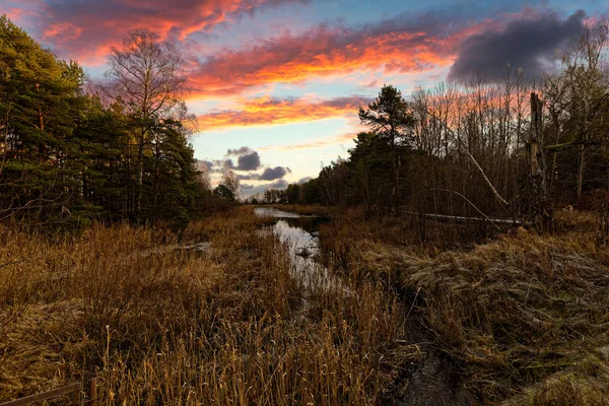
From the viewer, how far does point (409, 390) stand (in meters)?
3.90

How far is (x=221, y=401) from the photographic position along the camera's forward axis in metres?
3.08

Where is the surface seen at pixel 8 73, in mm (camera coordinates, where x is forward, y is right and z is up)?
(9914, -10688, 4675)

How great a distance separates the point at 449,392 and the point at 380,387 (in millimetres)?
1002

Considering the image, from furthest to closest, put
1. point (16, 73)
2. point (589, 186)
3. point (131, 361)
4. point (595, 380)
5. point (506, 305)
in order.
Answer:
point (589, 186)
point (16, 73)
point (506, 305)
point (131, 361)
point (595, 380)

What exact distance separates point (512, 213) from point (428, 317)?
4574 millimetres

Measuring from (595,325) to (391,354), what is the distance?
2861 millimetres

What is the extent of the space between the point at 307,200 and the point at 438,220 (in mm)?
42019

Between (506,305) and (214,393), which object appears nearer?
(214,393)

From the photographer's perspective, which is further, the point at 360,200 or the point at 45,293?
the point at 360,200

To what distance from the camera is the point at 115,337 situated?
4332 millimetres

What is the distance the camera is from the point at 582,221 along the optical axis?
7.77 m

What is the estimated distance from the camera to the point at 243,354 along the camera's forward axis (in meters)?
4.38

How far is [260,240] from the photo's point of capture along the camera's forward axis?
13.4 m

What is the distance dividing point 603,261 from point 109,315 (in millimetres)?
8853

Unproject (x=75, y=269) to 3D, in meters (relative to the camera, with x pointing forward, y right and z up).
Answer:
(6.12, -5.11, -1.48)

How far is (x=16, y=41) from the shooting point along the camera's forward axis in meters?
10.9

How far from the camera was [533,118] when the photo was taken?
8352 mm

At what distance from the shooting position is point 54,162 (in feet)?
32.5

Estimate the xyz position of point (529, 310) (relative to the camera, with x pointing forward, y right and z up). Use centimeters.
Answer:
(471, 386, -184)

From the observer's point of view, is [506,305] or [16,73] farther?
[16,73]

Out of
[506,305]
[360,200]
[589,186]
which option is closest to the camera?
[506,305]

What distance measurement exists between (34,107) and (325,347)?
12.7m
